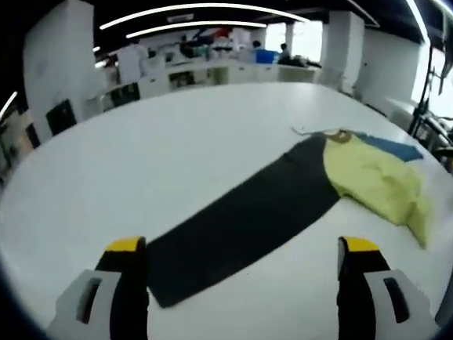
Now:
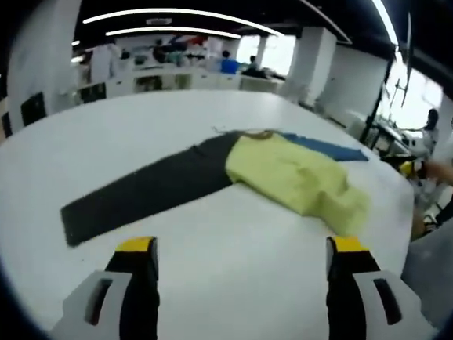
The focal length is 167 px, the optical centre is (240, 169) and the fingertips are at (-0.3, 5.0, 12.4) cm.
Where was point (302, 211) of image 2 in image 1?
[396, 221]
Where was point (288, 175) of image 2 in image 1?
[378, 184]
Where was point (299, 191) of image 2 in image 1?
[391, 201]
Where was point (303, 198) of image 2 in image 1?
[396, 208]
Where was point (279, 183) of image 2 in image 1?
[375, 193]
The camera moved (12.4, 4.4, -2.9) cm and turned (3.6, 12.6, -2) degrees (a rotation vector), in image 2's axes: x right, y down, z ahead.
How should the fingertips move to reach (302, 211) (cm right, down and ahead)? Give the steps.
In image 1: (396, 221)
Lens distortion: too large to triangulate
Depth by eye ~ 26.6 cm
Right of the camera ~ 10.5 cm
Down from the camera ~ 7.3 cm
From the fingertips = (right, down, depth) - fingertips = (10.5, 7.3, 26.6) - (-0.3, 5.0, 12.4) = (10.8, 2.3, 14.2) cm
If I closed now, would that point be between the fingertips? no
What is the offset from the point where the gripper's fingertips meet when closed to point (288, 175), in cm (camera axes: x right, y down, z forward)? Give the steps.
In image 1: (378, 184)
Lens distortion: too large to triangulate
Depth by eye ~ 34.2 cm
Right of the camera ~ 10.1 cm
Down from the camera ~ 1.4 cm
From the fingertips = (right, down, depth) - fingertips = (10.1, 1.4, 34.2) - (-0.3, 5.0, 12.4) = (10.4, -3.6, 21.8) cm
If I closed now, would that point be between the fingertips? no
